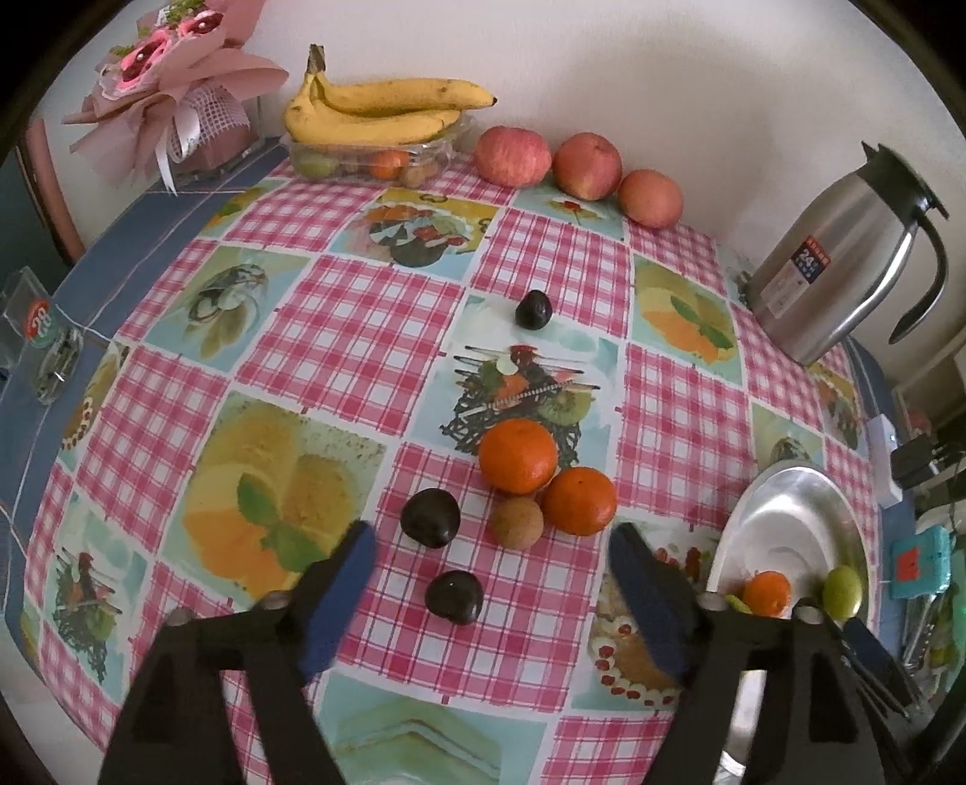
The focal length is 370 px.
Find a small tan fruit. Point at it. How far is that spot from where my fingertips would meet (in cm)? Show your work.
Where the fingertips would meet: pixel (489, 521), depth ~ 13.1 cm
Small tan fruit: pixel (514, 524), depth ~ 17.0 cm
Forward = object depth - fingertip depth = 17.0 - 13.1 = 3.9 cm
Right of the fingertips ~ 1.2 cm
Down from the fingertips ~ 1.2 cm
Distance = sqrt(forward**2 + right**2 + down**2) = sqrt(3.9**2 + 1.2**2 + 1.2**2) = 4.3 cm
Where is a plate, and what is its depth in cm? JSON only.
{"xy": [793, 522], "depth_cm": 21.4}
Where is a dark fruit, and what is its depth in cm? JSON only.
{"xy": [454, 595], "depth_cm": 15.4}
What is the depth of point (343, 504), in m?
0.18
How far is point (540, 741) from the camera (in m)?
0.14
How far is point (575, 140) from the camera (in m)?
0.30
